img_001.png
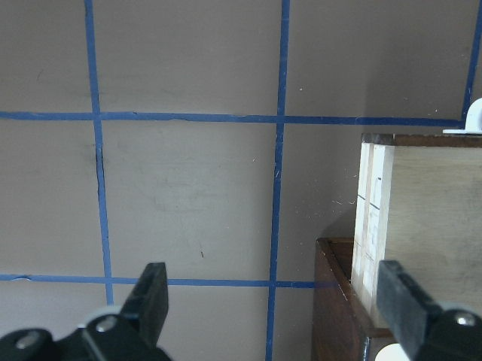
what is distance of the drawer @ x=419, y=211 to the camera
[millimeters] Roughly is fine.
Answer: 349 mm.
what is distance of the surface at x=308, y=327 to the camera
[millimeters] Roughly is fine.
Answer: 526 mm.
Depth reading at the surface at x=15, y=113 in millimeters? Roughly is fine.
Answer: 455 mm.
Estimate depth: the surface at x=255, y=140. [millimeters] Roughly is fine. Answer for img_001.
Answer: 462 mm.
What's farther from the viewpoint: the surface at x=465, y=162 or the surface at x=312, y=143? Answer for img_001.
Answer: The surface at x=312, y=143.
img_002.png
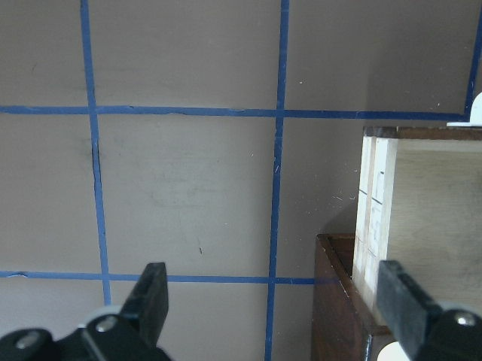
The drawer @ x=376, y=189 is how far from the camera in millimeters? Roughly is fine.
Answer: 313 mm.
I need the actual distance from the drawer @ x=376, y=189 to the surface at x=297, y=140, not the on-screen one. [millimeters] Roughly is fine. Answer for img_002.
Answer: 163 mm.
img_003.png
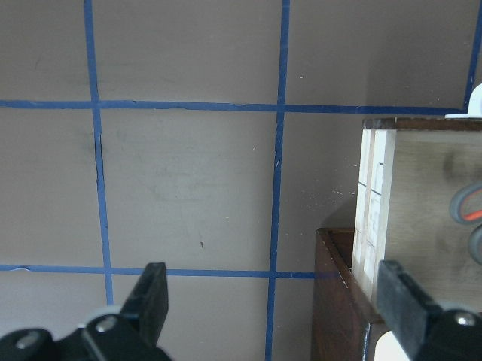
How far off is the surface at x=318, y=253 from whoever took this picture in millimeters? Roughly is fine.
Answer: 472 mm.
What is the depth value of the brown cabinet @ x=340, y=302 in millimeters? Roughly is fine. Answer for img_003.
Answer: 365 mm.
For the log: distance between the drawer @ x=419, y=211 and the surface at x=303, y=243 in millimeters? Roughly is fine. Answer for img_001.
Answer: 182 mm.
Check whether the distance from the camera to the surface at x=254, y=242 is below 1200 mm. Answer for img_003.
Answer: Yes.
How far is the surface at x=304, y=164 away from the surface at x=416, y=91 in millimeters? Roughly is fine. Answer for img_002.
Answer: 167 mm.
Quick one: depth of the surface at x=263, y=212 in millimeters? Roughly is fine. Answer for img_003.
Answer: 485 mm.
